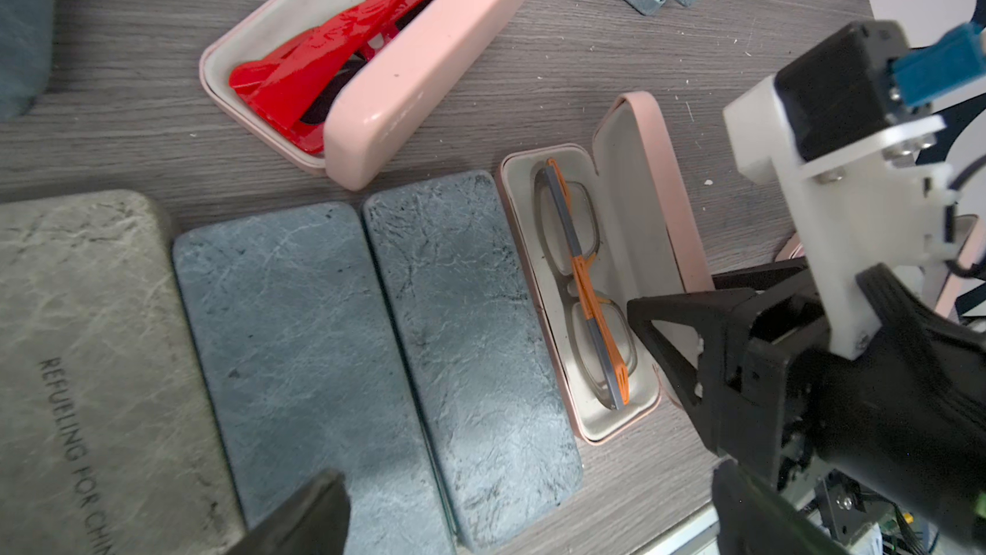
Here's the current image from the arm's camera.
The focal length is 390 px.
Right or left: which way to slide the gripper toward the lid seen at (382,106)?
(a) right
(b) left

b

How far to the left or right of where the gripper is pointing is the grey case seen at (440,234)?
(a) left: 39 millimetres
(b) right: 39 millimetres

a

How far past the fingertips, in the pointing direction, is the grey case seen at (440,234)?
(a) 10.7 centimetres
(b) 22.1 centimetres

a

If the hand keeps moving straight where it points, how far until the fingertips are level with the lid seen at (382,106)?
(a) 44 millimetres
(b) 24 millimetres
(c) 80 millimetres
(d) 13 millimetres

c

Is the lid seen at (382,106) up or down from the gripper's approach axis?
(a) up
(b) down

a

